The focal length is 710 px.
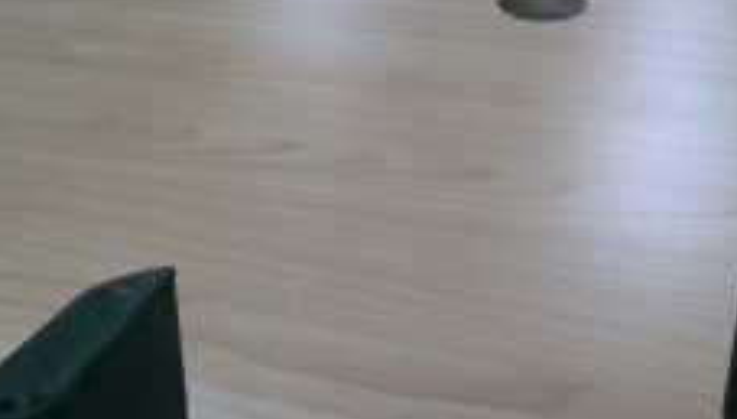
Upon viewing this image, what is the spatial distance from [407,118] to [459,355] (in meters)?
0.135

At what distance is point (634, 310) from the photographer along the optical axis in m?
0.229

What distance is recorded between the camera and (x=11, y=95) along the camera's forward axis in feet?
1.190

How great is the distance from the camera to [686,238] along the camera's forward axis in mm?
253

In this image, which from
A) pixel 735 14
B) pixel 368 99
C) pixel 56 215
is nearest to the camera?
pixel 56 215

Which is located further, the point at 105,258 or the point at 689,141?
the point at 689,141

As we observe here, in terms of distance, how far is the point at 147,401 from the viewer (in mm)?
85

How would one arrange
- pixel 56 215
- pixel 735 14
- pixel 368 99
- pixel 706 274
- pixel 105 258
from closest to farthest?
1. pixel 706 274
2. pixel 105 258
3. pixel 56 215
4. pixel 368 99
5. pixel 735 14

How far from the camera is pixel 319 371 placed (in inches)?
8.66

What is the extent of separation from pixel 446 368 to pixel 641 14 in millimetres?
259

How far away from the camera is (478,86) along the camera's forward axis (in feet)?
1.117

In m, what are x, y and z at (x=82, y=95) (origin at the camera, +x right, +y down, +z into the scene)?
(-0.140, -0.055, 0.358)

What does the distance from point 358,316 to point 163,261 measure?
0.079 m

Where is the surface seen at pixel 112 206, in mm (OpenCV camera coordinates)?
(-103, -1, 290)

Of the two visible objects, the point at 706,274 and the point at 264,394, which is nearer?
the point at 264,394

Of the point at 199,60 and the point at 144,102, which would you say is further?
the point at 199,60

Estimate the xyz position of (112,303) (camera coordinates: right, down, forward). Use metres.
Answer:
(-0.031, 0.011, 0.085)

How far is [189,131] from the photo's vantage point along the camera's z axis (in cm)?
32.7

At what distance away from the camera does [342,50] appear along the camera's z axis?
375 mm

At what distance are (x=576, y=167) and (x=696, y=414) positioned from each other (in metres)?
0.119

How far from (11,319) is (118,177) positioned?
8.0cm

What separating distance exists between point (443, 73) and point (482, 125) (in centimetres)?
4.8

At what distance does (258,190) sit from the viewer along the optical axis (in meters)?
0.292
